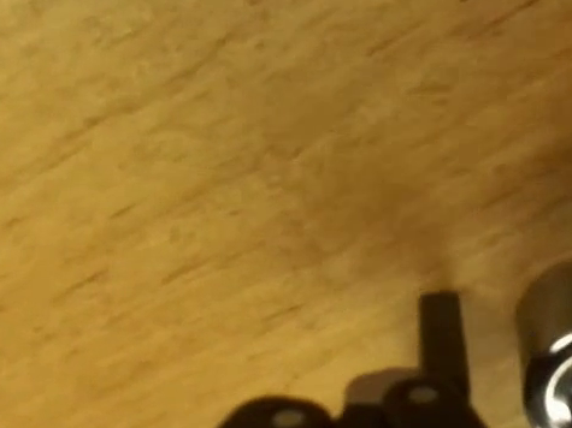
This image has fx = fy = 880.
Input: camera to point (259,381) distance pls
Tell me briefly.
Output: Maybe 178 mm.
Input: What's the depth of point (117,154) in this frame? Tell me briefly.
Output: Approximately 168 mm.
Input: What distance separates point (549,391) from the camera? Tell me briefly.
Output: Its depth is about 144 mm.
Input: depth of point (455,147)
Tell me briefly.
Output: Point (455,147) sits about 154 mm away.
Input: what is distance of point (17,3) to the camera
Tell me briefly.
Output: Around 163 mm.
